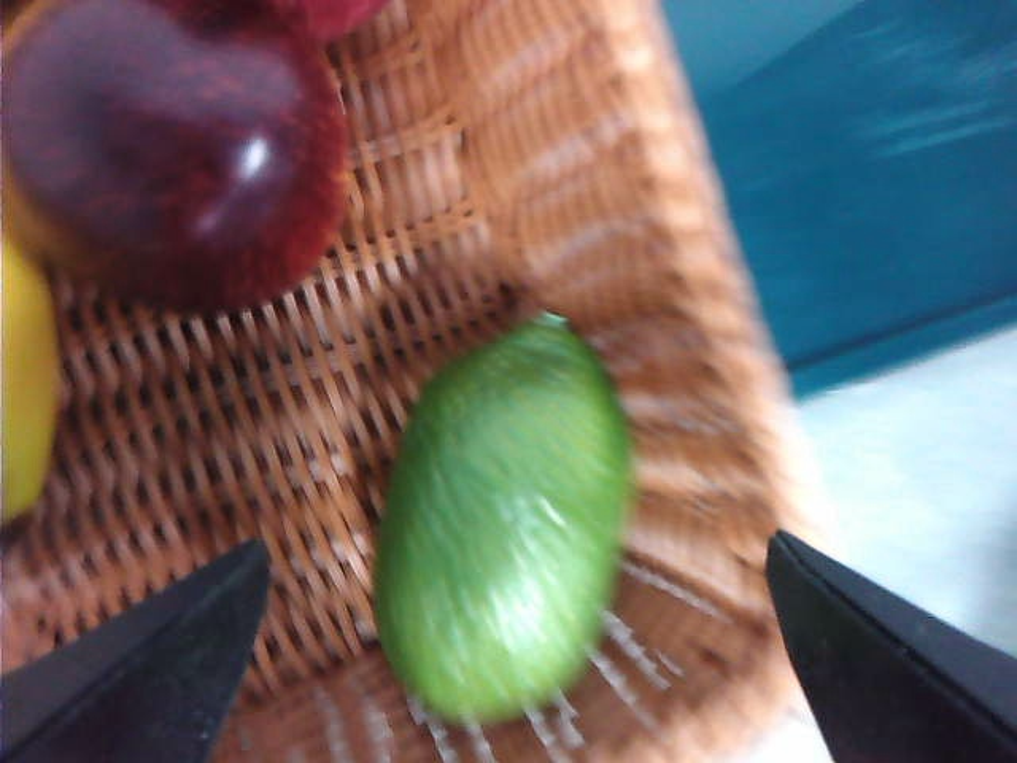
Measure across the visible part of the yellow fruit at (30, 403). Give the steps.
Physical span ~ 5.0 cm
Edge pixels: (30, 261), (30, 506)
Span in pixels = 506 - 261 = 245 px
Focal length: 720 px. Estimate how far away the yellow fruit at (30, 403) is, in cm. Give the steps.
Distance = focal length * physical span / span in pixels = 720 * 5.0 / 245 = 14.7 cm
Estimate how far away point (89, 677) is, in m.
0.080
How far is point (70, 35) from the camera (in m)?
0.117
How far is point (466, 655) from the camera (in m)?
0.145
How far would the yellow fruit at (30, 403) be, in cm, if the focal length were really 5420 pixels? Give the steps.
Distance = focal length * physical span / span in pixels = 5420 * 5.0 / 245 = 110.6 cm
